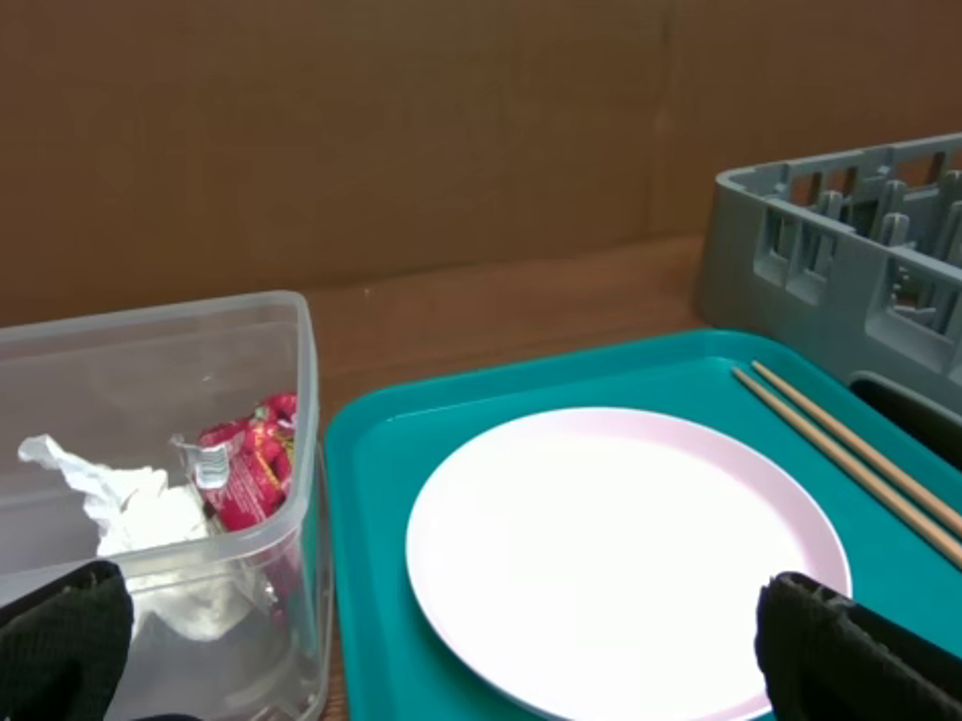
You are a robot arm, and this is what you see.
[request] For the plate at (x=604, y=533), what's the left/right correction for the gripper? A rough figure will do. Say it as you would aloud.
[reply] right seven centimetres
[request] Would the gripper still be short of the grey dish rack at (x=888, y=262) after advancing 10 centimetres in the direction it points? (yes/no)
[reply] yes
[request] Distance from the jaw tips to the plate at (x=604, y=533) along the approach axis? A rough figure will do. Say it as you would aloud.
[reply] seventeen centimetres
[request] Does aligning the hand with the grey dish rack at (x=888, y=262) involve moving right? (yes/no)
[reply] yes
